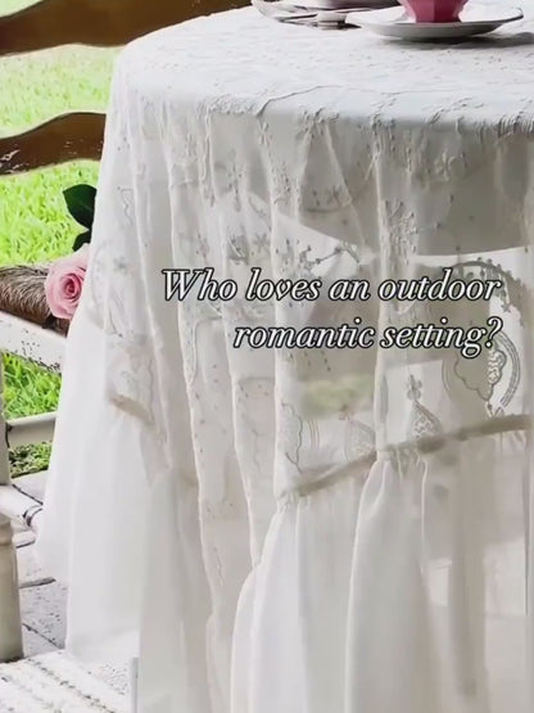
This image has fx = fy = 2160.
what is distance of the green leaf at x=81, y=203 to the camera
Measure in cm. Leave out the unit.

229.9

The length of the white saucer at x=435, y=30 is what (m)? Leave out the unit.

0.150

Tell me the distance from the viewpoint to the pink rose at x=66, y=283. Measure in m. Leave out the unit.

2.192

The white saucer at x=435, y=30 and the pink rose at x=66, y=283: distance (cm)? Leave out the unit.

54.3

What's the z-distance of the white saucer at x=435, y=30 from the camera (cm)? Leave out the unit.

182.6

